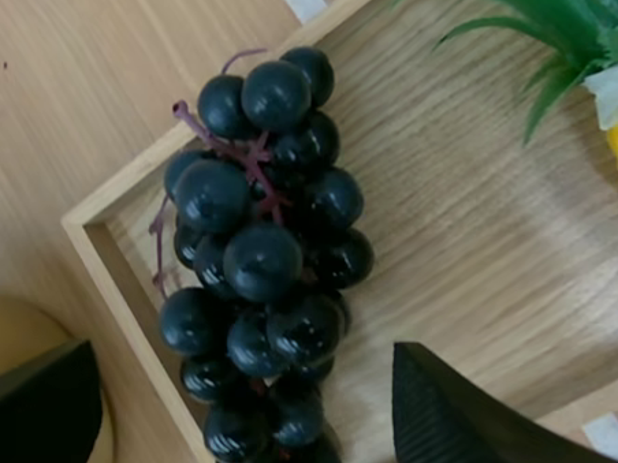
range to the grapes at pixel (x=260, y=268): 14 cm
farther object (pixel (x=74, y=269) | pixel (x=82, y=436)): Pixel (x=74, y=269)
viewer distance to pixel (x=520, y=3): 13 cm
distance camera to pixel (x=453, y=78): 18 cm
